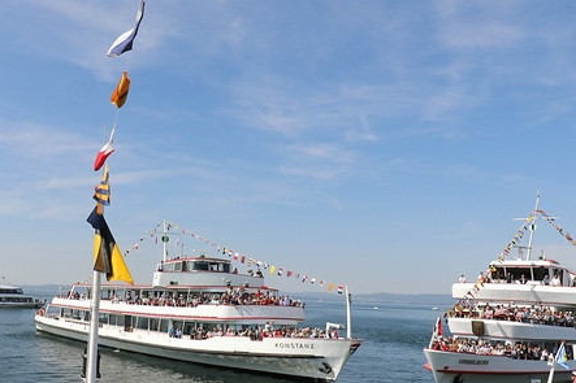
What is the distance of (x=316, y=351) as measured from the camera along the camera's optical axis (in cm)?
3145

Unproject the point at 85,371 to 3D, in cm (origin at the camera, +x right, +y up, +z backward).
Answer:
(-321, -289, -762)

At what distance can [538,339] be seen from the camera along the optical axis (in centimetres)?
3547

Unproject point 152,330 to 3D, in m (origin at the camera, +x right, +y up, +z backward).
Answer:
(-10.90, -11.44, -39.92)

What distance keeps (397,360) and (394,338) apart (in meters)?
27.0

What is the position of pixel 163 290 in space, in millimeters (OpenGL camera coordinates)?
(-10197, -8365, -41051)

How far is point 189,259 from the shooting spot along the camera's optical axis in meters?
40.3

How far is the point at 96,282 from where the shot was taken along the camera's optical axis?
699 centimetres

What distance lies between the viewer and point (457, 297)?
42.1 meters

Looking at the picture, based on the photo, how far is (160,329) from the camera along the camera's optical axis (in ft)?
129

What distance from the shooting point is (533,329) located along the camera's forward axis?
35.2 m

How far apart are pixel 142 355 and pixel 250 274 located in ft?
36.3

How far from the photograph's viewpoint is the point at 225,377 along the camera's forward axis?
3301cm

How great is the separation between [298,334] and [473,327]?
433 inches

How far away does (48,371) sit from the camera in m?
33.0
